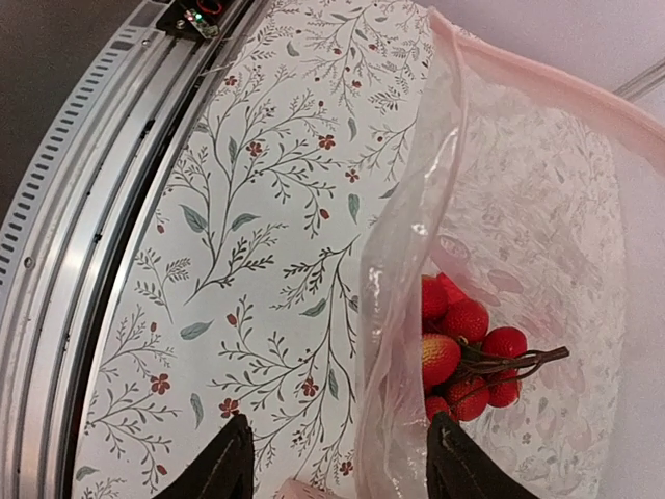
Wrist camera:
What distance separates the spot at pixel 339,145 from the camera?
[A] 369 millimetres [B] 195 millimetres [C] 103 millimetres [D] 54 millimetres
A

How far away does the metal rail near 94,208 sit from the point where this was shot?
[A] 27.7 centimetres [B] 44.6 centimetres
A

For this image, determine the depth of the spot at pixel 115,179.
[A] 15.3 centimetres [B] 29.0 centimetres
B

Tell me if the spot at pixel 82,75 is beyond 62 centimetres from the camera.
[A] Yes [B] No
B

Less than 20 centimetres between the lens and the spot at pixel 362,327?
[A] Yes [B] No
B

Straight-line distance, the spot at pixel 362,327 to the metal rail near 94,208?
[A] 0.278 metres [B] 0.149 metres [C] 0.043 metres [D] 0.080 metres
A

